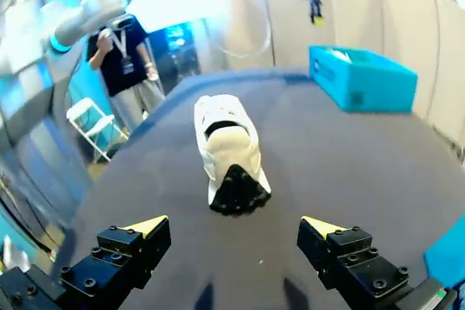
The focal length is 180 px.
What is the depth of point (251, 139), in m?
0.22
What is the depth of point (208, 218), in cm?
25.3
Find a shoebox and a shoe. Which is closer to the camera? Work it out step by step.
Shoebox: at (362, 79), depth ≈ 36.4 cm
Shoe: at (238, 187), depth ≈ 22.2 cm
Comparison: 22.2 < 36.4
Answer: shoe
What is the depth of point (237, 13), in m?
1.51
